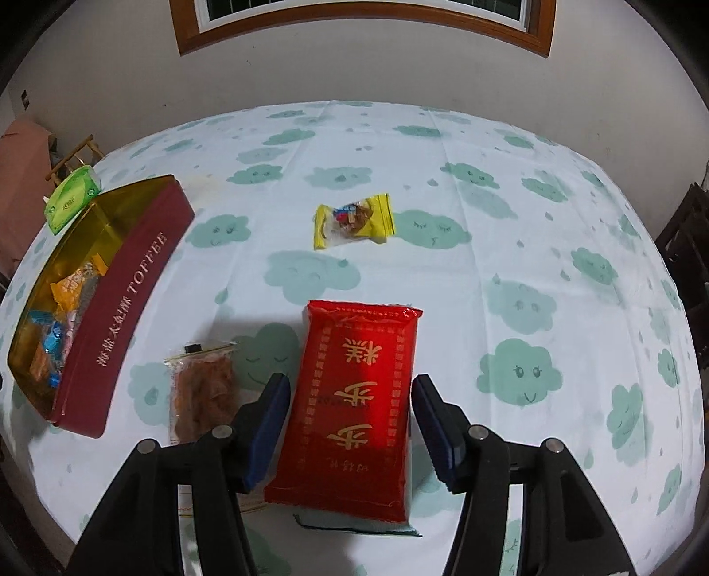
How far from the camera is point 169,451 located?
6.3 cm

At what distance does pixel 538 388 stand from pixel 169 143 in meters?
0.637

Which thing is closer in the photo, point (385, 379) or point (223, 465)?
point (223, 465)

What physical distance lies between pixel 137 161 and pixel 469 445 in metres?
0.628

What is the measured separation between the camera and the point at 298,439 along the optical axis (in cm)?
10.1

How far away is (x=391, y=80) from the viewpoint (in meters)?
0.780

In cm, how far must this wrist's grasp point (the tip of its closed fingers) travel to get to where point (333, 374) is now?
1.8

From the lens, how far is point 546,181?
0.262 meters

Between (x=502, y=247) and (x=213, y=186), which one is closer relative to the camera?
(x=502, y=247)

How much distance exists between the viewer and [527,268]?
0.610 feet

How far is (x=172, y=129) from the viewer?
42.9cm

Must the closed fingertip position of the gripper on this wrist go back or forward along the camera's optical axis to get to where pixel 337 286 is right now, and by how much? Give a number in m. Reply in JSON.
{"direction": "forward", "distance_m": 0.051}

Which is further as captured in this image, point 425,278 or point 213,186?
point 213,186

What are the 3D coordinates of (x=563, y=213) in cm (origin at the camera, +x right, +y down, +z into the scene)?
(24.7, -10.7, 22.7)

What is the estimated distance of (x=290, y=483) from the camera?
0.092 meters

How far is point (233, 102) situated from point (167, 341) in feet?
4.100

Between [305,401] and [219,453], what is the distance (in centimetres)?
5.1

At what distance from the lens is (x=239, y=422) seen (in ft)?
0.252

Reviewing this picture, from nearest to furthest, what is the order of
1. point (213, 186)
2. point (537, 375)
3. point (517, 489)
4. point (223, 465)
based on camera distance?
point (223, 465)
point (517, 489)
point (537, 375)
point (213, 186)

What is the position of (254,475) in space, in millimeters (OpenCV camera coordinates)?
(-27, 48, 63)

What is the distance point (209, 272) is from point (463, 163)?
292 mm

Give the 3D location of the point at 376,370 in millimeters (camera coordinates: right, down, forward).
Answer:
(12, 27, 115)

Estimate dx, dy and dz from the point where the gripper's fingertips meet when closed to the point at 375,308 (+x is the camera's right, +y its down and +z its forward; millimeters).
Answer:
(11, -36, 2)

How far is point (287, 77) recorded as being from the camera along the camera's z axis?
797 mm

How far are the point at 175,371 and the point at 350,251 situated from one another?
5.81 inches

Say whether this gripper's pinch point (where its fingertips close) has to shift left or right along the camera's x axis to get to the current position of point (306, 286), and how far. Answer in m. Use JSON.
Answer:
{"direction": "left", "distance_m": 0.029}

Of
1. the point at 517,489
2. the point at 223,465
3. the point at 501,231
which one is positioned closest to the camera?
the point at 223,465
